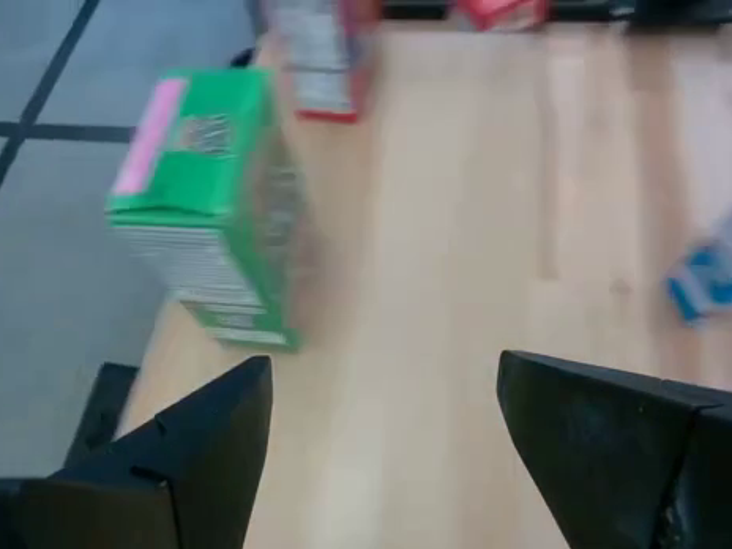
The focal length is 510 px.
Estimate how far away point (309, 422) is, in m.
0.250
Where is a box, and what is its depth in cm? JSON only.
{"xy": [207, 204], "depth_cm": 16.3}
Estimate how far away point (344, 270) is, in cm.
28.7
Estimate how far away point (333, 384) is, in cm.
25.8
